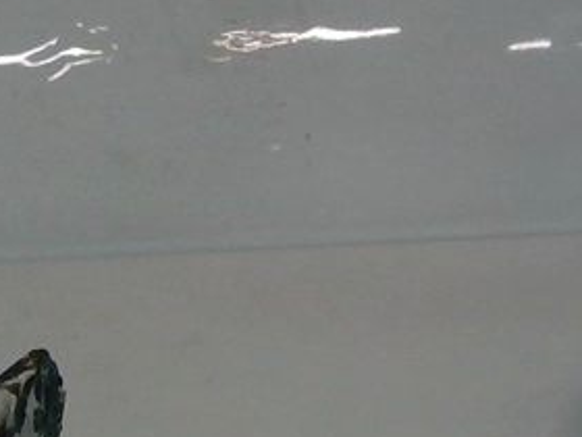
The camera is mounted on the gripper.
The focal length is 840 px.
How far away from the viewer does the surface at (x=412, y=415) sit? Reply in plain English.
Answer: From the lens, the surface at (x=412, y=415) is about 427 millimetres away.
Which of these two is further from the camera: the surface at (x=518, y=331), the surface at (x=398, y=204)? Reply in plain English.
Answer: From the camera's viewpoint, the farther of the surface at (x=518, y=331) and the surface at (x=398, y=204) is the surface at (x=398, y=204).
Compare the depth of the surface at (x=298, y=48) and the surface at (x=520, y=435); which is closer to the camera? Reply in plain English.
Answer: In the depth comparison of the surface at (x=298, y=48) and the surface at (x=520, y=435), the closer one is the surface at (x=520, y=435).
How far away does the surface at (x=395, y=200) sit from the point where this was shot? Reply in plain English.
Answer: The surface at (x=395, y=200) is at a depth of 553 millimetres.
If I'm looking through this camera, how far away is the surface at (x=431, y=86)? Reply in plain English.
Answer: From the viewpoint of this photo, the surface at (x=431, y=86) is 529 millimetres away.
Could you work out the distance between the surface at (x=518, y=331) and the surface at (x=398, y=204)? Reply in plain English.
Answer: The segment joining the surface at (x=518, y=331) and the surface at (x=398, y=204) has a length of 129 millimetres.
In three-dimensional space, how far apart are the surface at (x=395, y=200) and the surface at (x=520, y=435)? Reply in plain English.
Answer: The direct distance between the surface at (x=395, y=200) and the surface at (x=520, y=435) works out to 194 millimetres.
